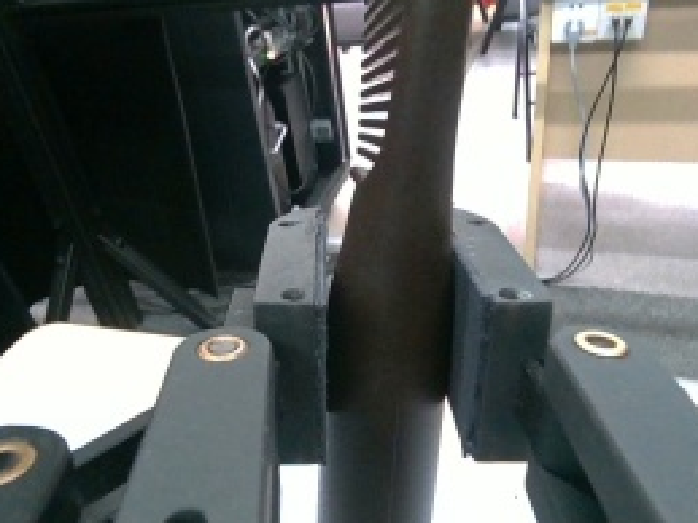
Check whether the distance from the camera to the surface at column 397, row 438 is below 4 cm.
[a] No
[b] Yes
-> [a]
